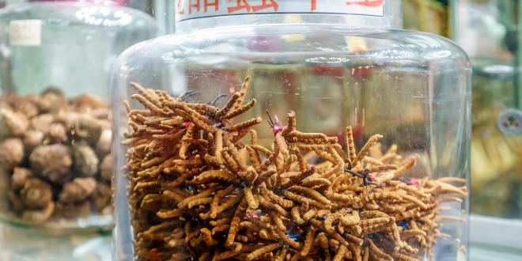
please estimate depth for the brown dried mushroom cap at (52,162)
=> About 96.0 cm from the camera.
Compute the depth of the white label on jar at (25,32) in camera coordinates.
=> It's about 100.9 cm away.
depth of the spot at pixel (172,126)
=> Estimated at 75.1 cm.
